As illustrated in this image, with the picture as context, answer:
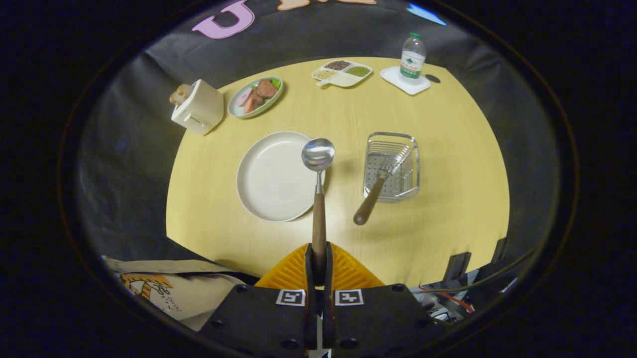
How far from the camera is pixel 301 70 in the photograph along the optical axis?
0.450 m

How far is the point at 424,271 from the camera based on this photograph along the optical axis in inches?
9.43

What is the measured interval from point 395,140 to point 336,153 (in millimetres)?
133

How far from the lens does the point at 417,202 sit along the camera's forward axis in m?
0.277

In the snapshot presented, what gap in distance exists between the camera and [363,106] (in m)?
0.350

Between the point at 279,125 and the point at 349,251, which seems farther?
the point at 279,125

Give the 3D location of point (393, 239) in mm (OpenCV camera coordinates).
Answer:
(135, 118, 274)

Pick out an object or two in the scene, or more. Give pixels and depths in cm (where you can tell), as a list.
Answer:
- toaster [198, 107]: 33.9 cm
- wire cutlery holder [391, 160]
- water bottle [412, 58]
- spoon [318, 171]
- white plate [271, 177]: 34.9 cm
- divided dish [342, 72]: 38.0 cm

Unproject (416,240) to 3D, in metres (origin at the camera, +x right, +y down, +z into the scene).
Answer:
(0.182, 0.122, 0.262)

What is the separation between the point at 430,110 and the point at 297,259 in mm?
456

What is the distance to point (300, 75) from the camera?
1.441 feet

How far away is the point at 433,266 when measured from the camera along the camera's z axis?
0.778 ft

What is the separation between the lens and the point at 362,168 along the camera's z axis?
316 millimetres

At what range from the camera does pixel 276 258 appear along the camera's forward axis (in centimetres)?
31.6

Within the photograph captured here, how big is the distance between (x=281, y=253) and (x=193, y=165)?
0.475m

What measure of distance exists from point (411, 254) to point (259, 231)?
1.076 feet

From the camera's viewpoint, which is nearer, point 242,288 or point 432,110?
point 242,288

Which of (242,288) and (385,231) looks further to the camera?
(385,231)
